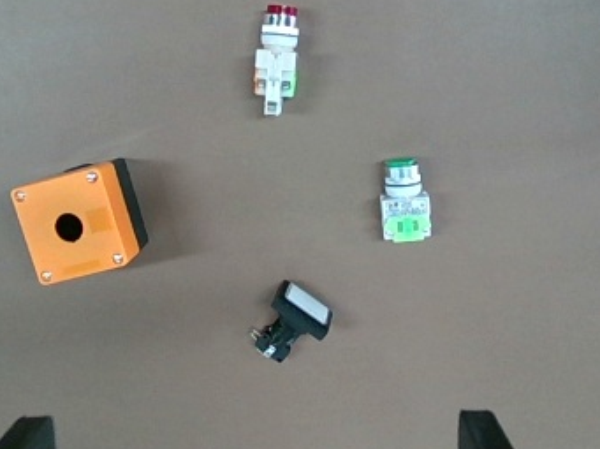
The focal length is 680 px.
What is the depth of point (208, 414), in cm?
59.4
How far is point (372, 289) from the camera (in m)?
0.570
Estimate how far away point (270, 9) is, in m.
0.516
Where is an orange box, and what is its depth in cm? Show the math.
Position in the image: (78, 217)
Edges: (26, 240), (138, 205)
Span in the image = √((138 − 26)² + (240 − 205)²) = 117 px
True span ≈ 8.8 cm
Depth = focal length × true span / span in the image = 680 × 8.8 / 117 = 51.1 cm
